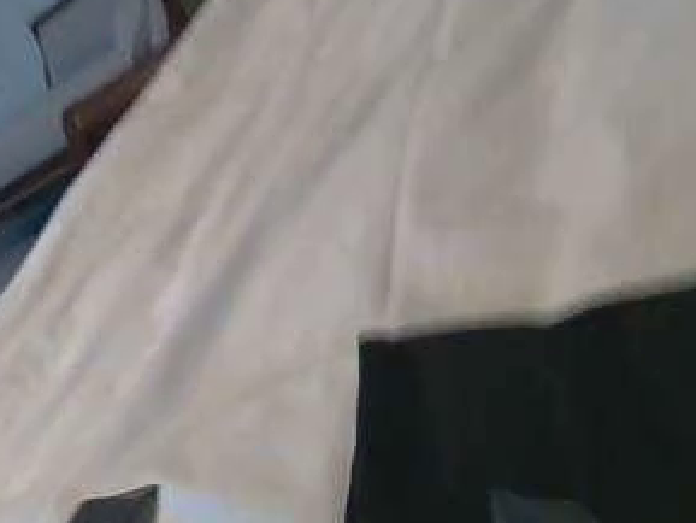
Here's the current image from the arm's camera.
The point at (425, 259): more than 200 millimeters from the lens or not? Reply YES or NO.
YES.
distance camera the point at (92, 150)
That's 1797 millimeters.
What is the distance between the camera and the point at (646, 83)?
Approximately 466 millimeters.
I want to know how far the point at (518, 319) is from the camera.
Looks like 380 millimeters.
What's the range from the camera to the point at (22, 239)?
Around 3828 millimeters.
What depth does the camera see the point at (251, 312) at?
It's roughly 521 millimeters from the lens.
